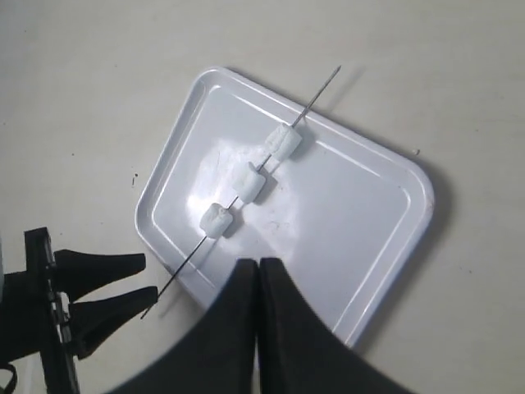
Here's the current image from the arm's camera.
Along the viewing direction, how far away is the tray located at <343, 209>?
Approx. 30 centimetres
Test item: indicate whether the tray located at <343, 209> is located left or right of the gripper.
Right
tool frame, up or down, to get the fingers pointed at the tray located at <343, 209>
Down
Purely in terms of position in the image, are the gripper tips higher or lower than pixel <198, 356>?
Higher
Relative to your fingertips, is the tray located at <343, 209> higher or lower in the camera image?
Higher
